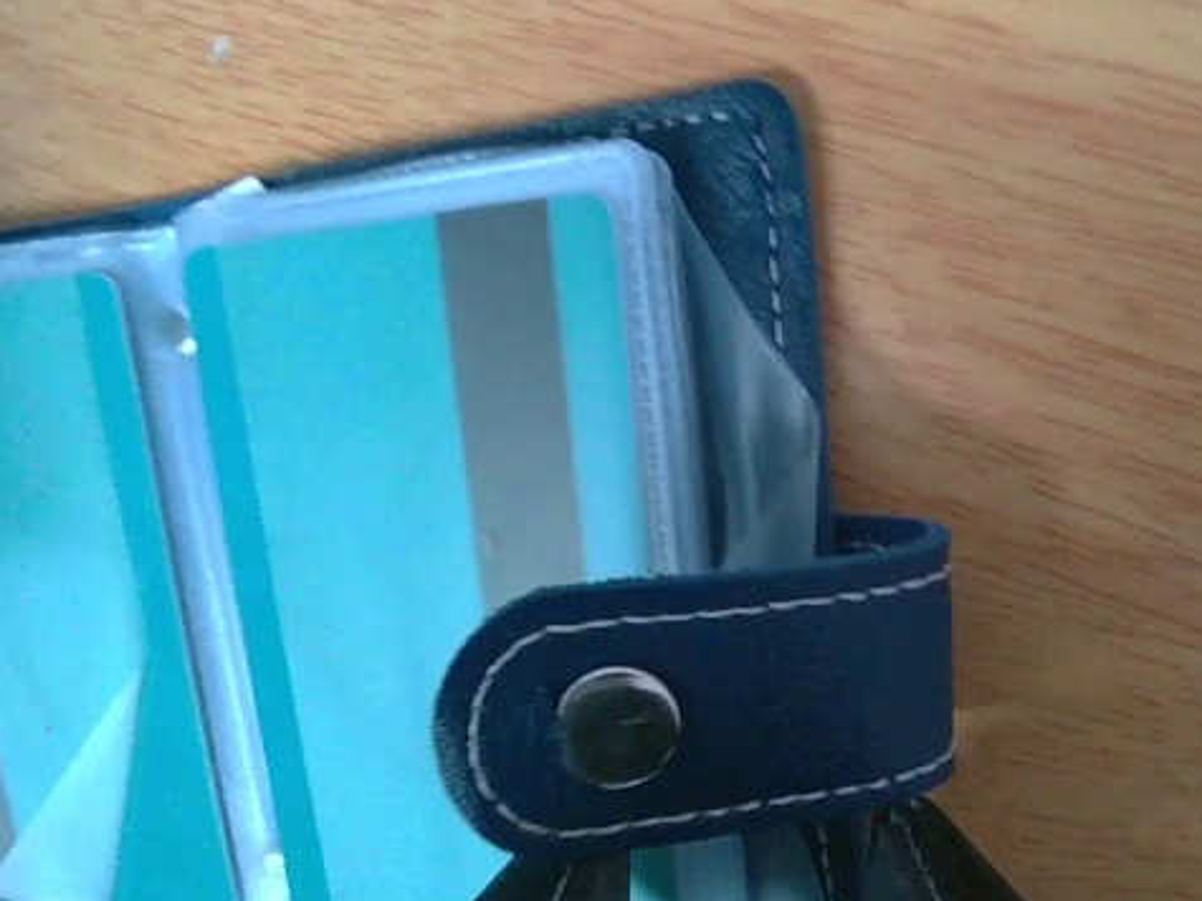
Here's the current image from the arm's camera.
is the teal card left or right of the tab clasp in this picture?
left
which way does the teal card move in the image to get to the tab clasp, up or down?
down
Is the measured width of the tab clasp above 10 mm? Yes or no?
yes
